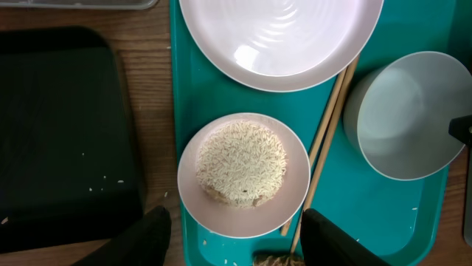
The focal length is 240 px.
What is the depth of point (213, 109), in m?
0.246
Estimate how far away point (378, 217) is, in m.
0.291
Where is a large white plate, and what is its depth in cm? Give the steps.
Location: (281, 43)
Opposite edges: (198, 46), (363, 46)
Span in pixels = 363 - 198 = 165 px
Actual span ≈ 15.3 cm
Depth = focal length · actual span / span in pixels = 240 · 15.3 / 165 = 22.3 cm
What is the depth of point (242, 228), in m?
0.233
